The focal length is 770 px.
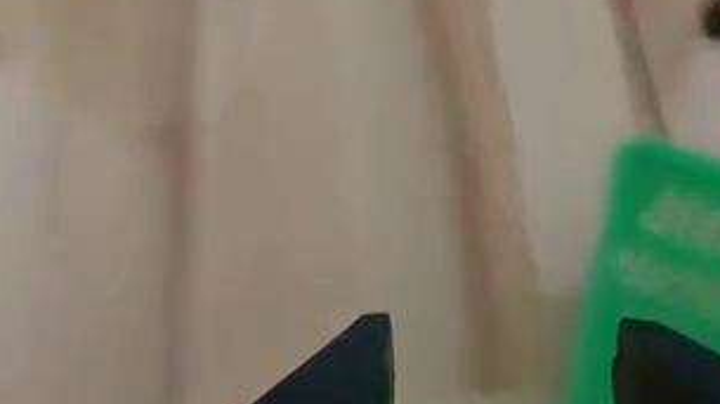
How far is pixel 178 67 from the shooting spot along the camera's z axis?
22.6 centimetres

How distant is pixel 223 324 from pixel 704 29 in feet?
0.632

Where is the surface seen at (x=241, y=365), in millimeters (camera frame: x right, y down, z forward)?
(-28, 39, 188)

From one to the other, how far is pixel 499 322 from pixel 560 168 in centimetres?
5.4

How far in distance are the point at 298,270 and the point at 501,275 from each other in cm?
5.5

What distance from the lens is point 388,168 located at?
0.717 ft

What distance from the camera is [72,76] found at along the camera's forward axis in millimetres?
220

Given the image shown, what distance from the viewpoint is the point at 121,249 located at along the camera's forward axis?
0.651 ft

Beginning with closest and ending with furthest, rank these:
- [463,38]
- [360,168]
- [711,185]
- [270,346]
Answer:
[711,185], [270,346], [360,168], [463,38]

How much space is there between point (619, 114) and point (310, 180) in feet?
0.334

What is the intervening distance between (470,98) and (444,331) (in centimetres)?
7.6

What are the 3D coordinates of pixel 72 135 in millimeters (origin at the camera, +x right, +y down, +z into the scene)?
(-75, -17, 211)

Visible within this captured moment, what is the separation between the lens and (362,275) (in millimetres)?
202

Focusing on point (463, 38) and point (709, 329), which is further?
point (463, 38)

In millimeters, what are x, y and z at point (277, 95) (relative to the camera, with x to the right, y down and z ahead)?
(-23, -30, 226)

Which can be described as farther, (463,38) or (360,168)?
(463,38)

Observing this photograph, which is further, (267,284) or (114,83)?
(114,83)

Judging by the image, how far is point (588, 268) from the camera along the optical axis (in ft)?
0.689

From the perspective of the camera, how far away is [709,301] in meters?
0.198

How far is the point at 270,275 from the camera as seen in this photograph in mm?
199

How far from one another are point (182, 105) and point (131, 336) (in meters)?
0.067

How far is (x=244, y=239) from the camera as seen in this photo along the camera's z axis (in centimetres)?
20.3

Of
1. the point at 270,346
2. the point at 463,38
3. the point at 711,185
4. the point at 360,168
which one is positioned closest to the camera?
the point at 711,185
